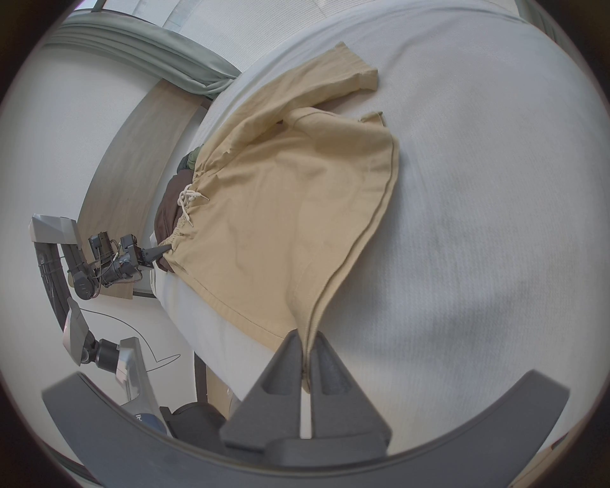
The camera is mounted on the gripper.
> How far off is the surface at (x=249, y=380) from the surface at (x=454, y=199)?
261 mm
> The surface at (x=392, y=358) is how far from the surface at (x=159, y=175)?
1230 mm
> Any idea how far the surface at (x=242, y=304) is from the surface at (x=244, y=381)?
104 mm
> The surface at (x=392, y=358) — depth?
88 mm
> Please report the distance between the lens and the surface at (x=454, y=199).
84 mm
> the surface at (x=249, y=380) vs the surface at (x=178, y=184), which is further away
The surface at (x=178, y=184)
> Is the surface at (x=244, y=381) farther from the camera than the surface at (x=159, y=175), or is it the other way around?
The surface at (x=159, y=175)
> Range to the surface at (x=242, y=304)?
164 mm
